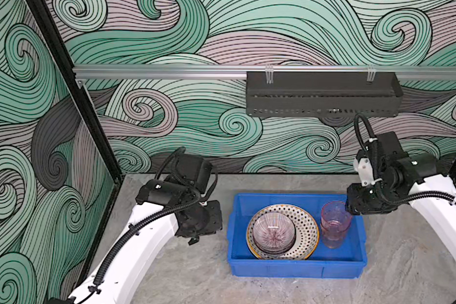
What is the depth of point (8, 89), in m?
0.761
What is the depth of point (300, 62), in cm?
96.1
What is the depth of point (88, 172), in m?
1.095
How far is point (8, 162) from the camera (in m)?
0.764
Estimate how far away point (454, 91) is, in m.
1.029
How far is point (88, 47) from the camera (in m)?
0.933
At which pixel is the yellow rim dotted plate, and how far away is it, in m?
(307, 227), 1.037 m
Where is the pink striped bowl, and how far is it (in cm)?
(274, 232), 98.7 cm
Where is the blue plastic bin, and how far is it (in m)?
(243, 259), 1.005 m
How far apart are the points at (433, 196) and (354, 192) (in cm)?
22.3
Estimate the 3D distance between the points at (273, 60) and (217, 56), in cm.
15.1
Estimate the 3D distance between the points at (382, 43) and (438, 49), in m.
0.154
